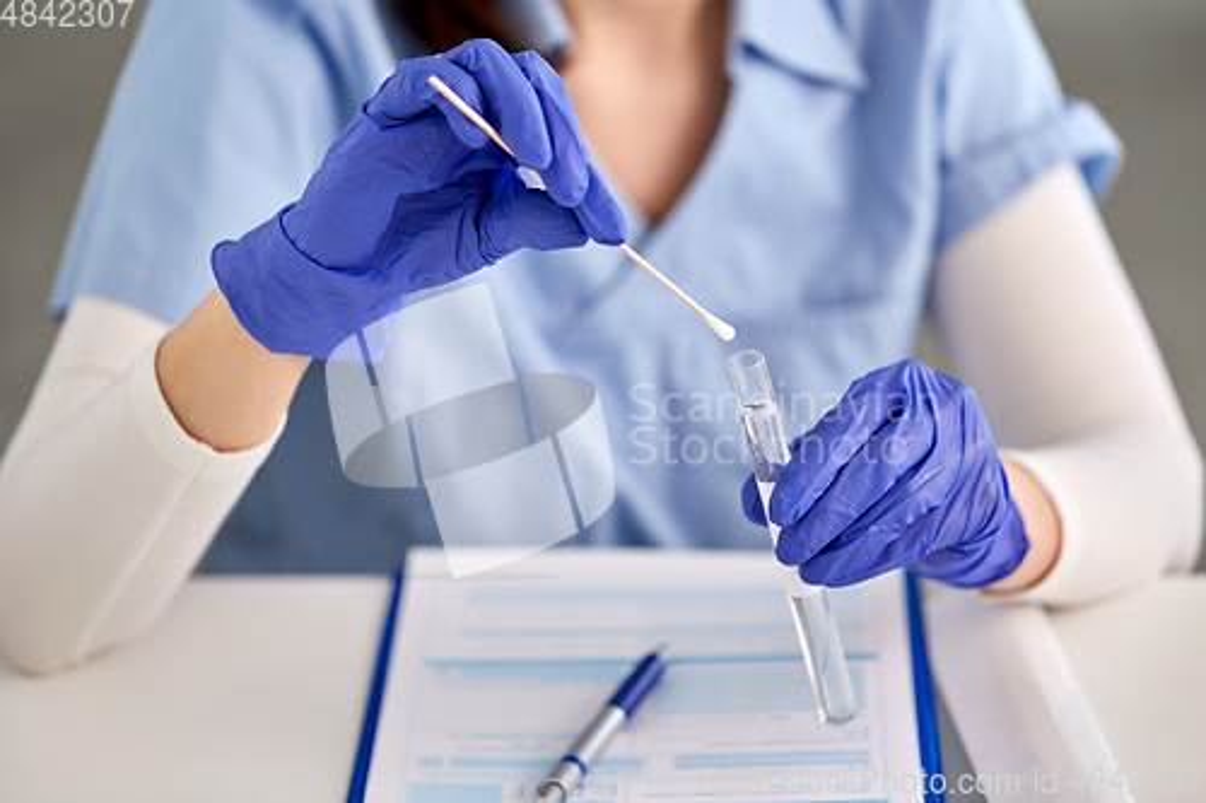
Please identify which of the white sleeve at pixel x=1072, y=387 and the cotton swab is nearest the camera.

The cotton swab

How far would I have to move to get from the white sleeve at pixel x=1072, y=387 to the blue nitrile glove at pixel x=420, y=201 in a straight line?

0.340 m

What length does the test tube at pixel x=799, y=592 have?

0.146 m

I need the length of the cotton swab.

0.150 m

